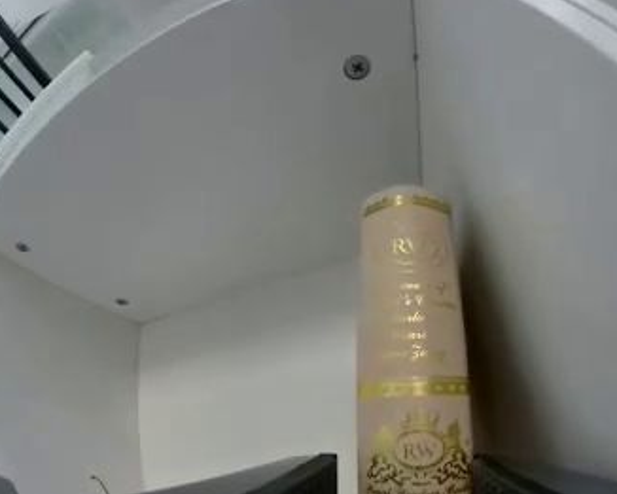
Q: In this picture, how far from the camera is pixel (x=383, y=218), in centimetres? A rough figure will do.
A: The depth is 9 centimetres.
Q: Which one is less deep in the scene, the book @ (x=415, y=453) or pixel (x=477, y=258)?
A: It's the book @ (x=415, y=453).
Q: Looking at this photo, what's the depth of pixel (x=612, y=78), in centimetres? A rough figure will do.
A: Around 3 centimetres.
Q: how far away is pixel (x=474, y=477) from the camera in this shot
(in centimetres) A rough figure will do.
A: That's 6 centimetres.
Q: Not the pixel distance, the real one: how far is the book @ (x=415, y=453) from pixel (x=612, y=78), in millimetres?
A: Around 99 millimetres.
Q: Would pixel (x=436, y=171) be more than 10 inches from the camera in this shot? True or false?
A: False.
